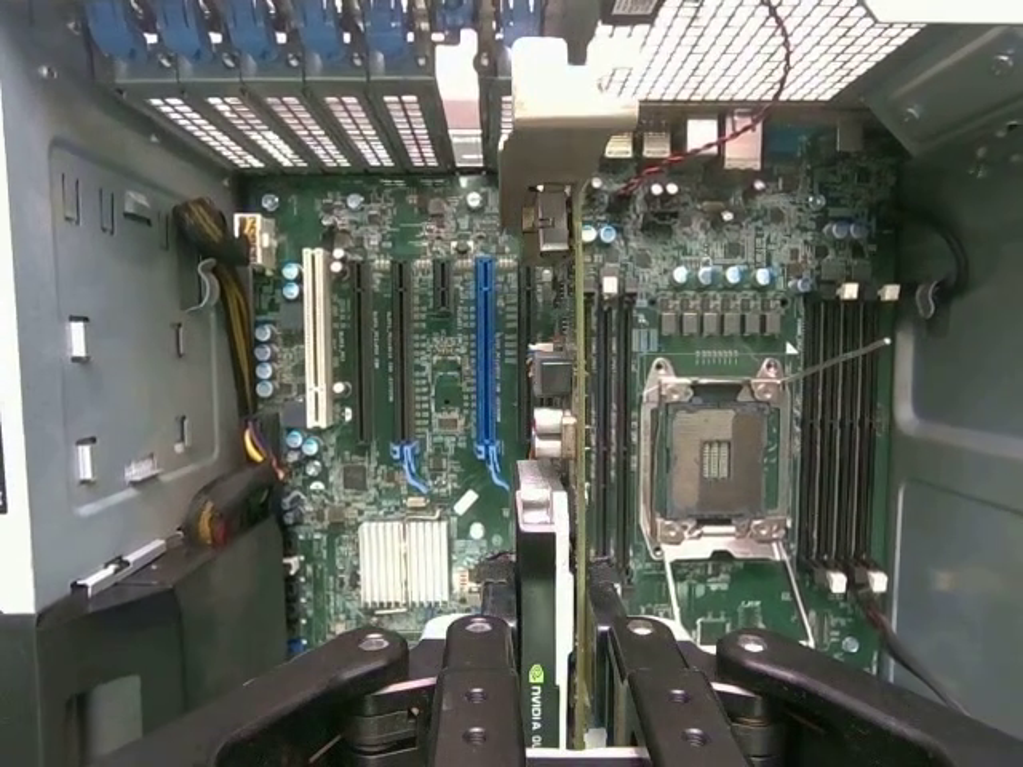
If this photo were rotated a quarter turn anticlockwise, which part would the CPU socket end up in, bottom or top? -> top
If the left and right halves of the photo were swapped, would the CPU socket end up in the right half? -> no
